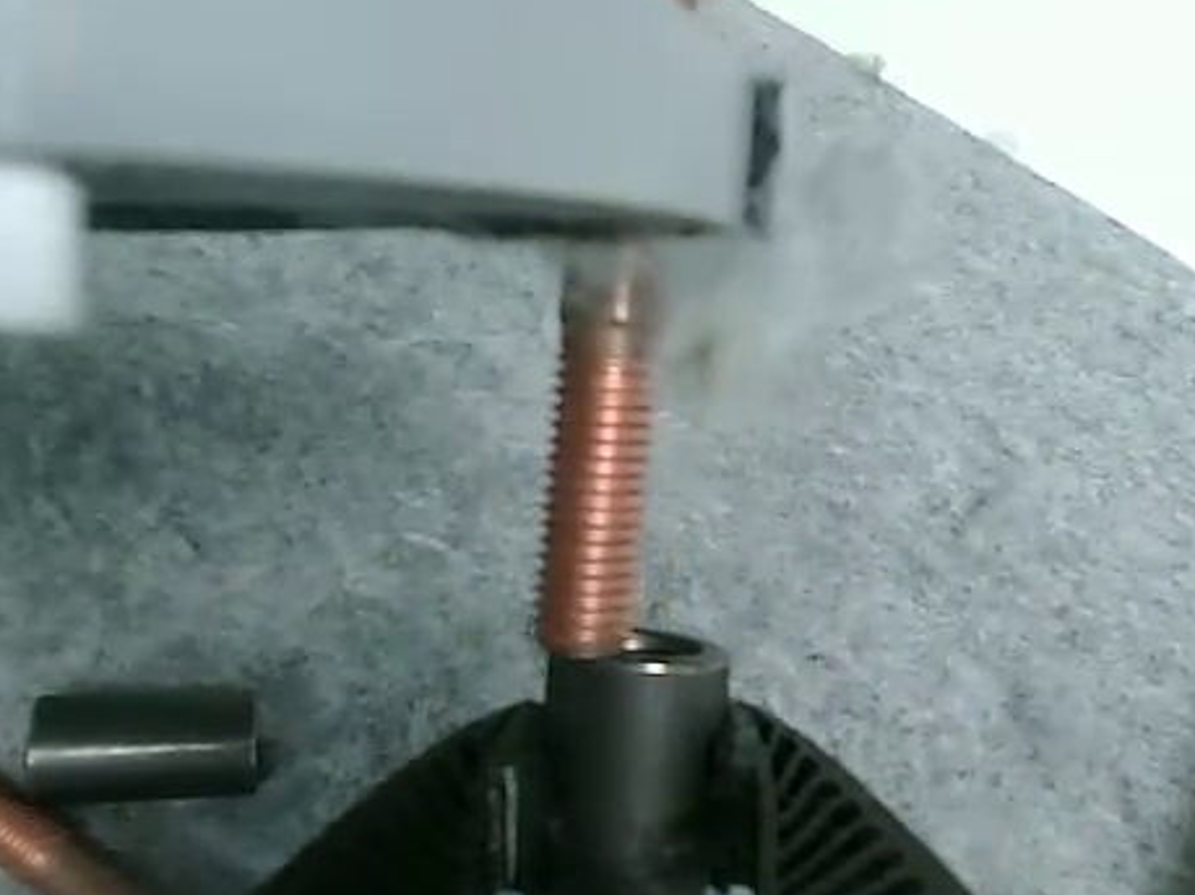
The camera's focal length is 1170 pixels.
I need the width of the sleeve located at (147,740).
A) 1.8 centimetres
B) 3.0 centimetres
A
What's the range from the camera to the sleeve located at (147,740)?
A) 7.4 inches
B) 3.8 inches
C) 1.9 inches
A
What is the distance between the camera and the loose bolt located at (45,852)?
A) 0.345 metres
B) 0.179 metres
B
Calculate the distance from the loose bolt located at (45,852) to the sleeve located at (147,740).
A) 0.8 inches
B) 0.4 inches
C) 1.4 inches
A
